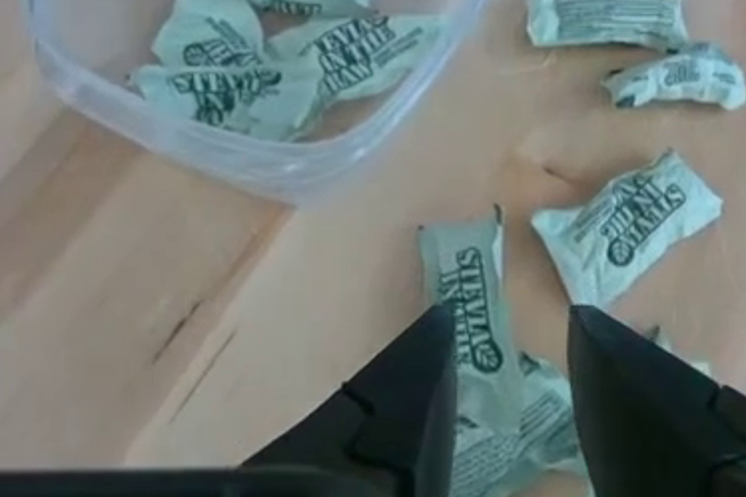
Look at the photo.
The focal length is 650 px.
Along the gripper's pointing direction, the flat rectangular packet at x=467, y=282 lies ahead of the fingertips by 0.059 m.
